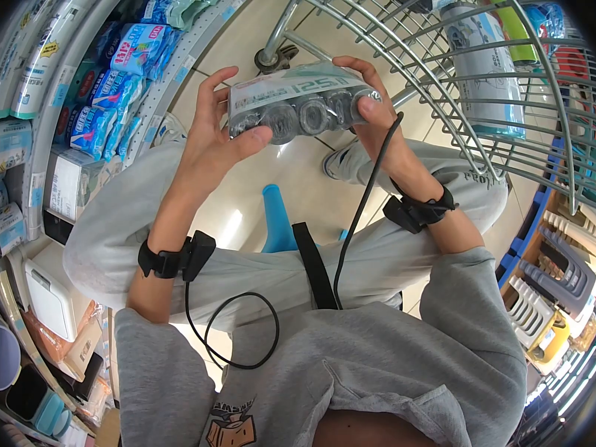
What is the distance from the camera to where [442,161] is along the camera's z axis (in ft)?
1.220

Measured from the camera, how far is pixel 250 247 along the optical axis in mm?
789

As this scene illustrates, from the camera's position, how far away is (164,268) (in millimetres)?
228

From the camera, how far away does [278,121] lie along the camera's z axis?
17.8 centimetres

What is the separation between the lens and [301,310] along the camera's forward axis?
378mm

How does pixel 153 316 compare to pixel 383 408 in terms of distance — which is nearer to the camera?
pixel 383 408

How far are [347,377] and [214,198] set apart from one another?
663 mm

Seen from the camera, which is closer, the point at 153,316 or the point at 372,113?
the point at 372,113

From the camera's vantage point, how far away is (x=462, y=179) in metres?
0.320

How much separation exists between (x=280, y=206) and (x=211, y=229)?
0.275 meters

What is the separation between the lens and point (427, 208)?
27.6cm

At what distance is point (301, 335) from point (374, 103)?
0.892 ft

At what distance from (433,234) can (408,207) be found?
6.5cm

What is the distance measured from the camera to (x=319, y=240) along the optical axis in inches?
32.65

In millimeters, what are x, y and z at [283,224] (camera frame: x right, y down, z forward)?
(-37, 3, 587)

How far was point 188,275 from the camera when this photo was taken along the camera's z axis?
28.7 centimetres

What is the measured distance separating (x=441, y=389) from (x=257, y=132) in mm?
251

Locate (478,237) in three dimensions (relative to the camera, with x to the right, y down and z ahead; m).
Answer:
(0.286, 0.020, 0.281)

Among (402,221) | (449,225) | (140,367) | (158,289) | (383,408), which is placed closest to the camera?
(383,408)

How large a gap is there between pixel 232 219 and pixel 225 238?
74 millimetres

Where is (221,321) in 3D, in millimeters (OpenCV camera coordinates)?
(-133, 171, 359)

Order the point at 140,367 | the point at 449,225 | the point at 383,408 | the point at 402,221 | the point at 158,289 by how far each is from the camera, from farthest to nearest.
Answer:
the point at 402,221, the point at 449,225, the point at 158,289, the point at 140,367, the point at 383,408
